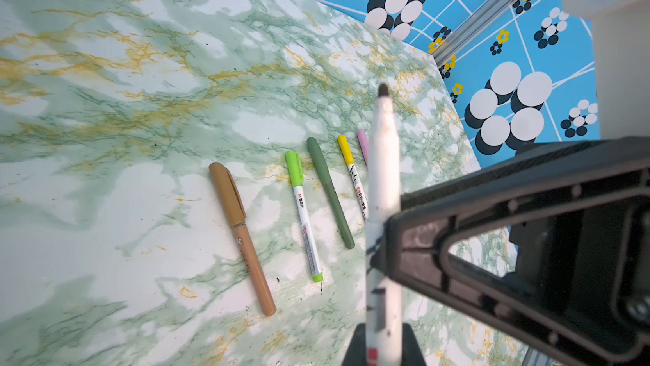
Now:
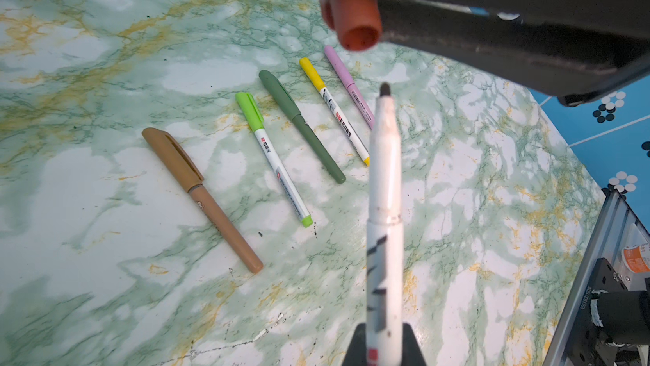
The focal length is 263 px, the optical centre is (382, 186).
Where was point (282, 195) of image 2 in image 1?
[302, 247]
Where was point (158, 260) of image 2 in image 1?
[190, 284]
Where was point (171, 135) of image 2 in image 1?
[230, 172]
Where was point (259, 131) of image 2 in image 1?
[298, 187]
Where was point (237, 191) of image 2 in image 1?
[268, 235]
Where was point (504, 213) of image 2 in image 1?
hidden
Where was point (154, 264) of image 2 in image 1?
[186, 286]
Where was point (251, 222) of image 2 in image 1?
[273, 266]
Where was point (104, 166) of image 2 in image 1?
[169, 185]
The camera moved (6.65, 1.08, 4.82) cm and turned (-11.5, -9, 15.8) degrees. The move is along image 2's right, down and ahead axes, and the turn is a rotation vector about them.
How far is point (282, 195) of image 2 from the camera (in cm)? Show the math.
Same point in image 1: (302, 247)
Lens distortion: small
With the camera's turn undone = (302, 247) rotated by (11.5, 9, -15.8) degrees = (358, 205)
Shift in x = 358 - 282 = 76 px
Pixels from centre = 358 - 382 = -24 px
Depth = (focal length * move right - pixels from centre * move ahead) / shift = (263 * 6.65 - (-24) * 4.82) / 76 = (1748.95 - (-115.68)) / 76 = 1864.63 / 76 = 24.5 cm
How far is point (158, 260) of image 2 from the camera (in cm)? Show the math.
Same point in image 1: (190, 284)
Lens distortion: small
With the camera's turn undone = (190, 284) rotated by (11.5, 9, -15.8) degrees = (278, 258)
Shift in x = 278 - 158 = 120 px
Pixels from centre = 278 - 382 = -104 px
Depth = (focal length * move right - pixels from centre * move ahead) / shift = (263 * 6.65 - (-104) * 4.82) / 120 = (1748.95 - (-501.28)) / 120 = 2250.23 / 120 = 18.8 cm
